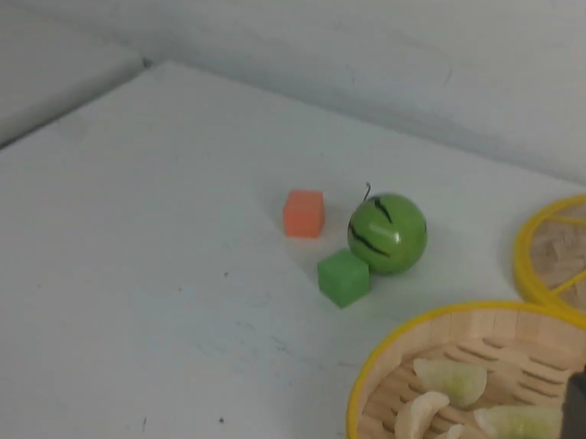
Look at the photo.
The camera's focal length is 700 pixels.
Q1. Find which of point column 263, row 170 and point column 67, row 315 lies farther from the camera.
A1. point column 263, row 170

Q2. How far into the scene is point column 406, row 389, counting from the camera in millimetres?
A2. 519

Q3. What distance separates point column 389, row 308 from the camera in millimetres?
A3. 641

